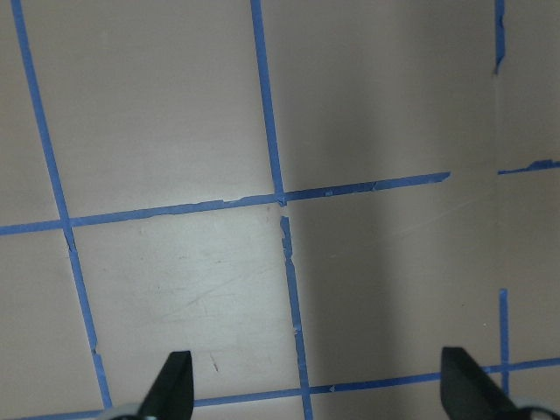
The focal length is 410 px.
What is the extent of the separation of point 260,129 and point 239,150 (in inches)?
1.23

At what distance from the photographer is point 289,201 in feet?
1.464

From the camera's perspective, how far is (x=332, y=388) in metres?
0.497

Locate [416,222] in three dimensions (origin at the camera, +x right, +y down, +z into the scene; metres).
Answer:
(0.143, 0.015, 0.453)

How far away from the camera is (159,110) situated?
424 millimetres

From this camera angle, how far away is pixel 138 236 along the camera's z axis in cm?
45.4

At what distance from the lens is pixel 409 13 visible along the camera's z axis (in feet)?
1.325

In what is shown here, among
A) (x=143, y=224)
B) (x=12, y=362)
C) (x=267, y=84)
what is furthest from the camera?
(x=12, y=362)

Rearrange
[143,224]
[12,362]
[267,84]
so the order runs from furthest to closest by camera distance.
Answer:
[12,362], [143,224], [267,84]

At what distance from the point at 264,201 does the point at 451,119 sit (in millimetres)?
215

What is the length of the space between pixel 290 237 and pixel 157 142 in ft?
0.572

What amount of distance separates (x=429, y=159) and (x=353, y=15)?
0.546ft

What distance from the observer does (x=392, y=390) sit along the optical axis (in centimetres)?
49.9

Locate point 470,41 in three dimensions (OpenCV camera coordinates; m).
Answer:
(0.184, -0.168, 0.410)

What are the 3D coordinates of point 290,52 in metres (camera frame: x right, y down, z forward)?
(0.004, -0.157, 0.412)

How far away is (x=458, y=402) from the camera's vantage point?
0.394 feet

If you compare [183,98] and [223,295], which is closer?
[183,98]

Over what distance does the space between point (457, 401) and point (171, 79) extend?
38.9 cm

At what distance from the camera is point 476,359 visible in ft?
1.608

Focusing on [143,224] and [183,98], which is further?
[143,224]

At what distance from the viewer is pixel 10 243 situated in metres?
0.454

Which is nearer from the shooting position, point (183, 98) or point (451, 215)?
point (183, 98)

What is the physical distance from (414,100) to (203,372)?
1.285 feet
